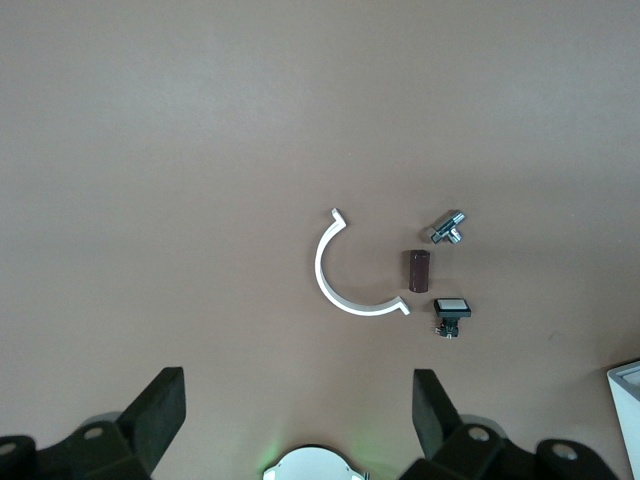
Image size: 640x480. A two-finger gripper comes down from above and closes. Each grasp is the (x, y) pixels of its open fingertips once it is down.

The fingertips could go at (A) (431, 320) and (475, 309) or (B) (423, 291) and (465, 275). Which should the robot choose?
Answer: A

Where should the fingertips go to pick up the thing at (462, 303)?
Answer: [[433, 319], [472, 312]]

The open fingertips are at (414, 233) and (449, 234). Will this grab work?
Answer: No

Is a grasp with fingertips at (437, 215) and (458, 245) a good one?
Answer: Yes

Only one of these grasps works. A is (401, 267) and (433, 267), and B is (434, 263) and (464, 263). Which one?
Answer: A

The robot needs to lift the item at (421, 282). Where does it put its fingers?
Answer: [[402, 268], [432, 268]]

